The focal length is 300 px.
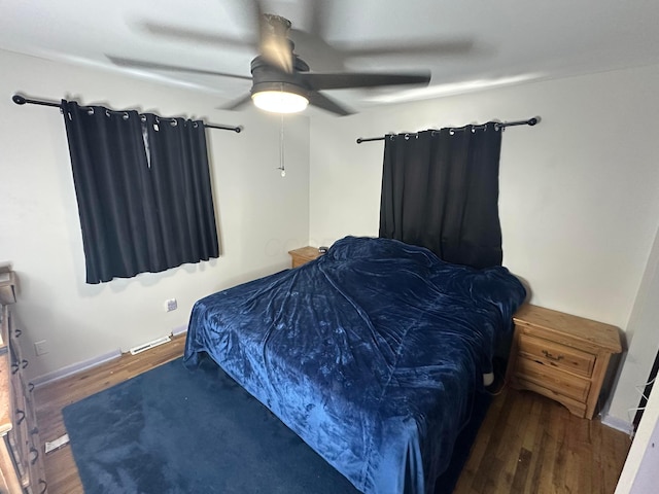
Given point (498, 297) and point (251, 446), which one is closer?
point (251, 446)

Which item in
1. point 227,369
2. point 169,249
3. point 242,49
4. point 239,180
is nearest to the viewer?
point 242,49

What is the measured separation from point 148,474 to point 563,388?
2.59m

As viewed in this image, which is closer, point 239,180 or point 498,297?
point 498,297

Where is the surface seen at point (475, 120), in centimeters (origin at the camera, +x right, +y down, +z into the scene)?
(123, -106, 248)

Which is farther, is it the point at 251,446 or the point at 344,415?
the point at 251,446

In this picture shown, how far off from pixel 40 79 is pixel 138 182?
2.61 feet

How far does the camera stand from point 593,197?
2055 millimetres

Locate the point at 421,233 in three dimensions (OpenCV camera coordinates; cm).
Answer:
(90, -14, 290)

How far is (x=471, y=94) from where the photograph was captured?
2.46 metres

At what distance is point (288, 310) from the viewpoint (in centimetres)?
209

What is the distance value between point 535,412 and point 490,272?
1.01 metres

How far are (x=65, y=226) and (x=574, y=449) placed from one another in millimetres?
3639

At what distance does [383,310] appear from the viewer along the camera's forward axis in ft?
6.82

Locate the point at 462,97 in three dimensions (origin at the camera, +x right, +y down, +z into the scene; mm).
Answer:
(1132, -1272, 2508)

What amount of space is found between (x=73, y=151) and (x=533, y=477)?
11.3 feet

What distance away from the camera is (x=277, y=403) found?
65.6 inches

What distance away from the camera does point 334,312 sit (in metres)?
2.04

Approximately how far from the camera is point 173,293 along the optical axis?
2.82 m

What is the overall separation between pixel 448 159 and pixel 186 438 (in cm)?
284

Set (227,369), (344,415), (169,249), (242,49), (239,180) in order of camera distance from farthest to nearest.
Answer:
(239,180), (169,249), (227,369), (242,49), (344,415)

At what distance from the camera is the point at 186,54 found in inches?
67.7

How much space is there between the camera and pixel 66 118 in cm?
197
